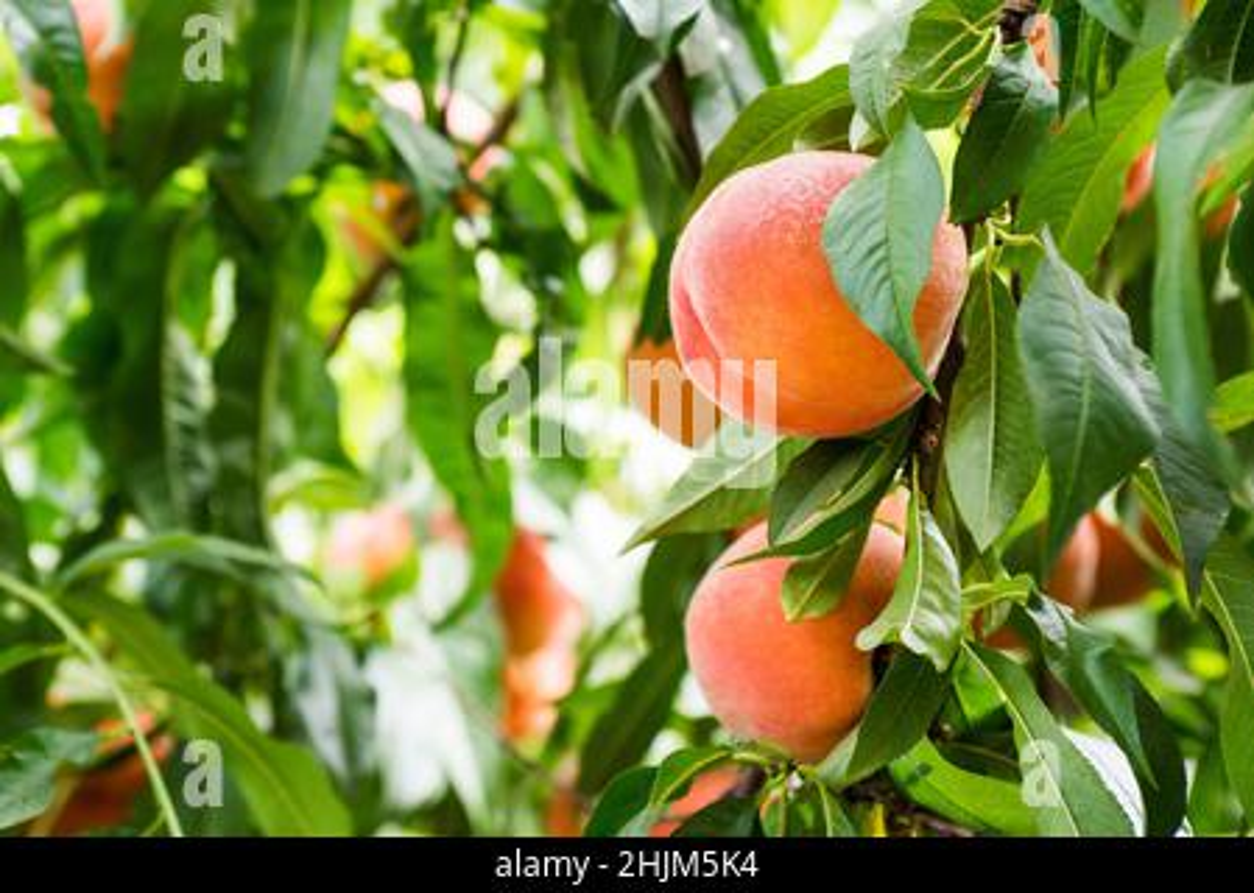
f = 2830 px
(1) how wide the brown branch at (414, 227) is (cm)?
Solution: 0.9 cm
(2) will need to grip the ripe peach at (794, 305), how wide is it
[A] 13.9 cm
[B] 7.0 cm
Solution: [B]
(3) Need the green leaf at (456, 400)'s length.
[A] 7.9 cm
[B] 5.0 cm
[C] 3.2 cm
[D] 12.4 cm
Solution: [D]
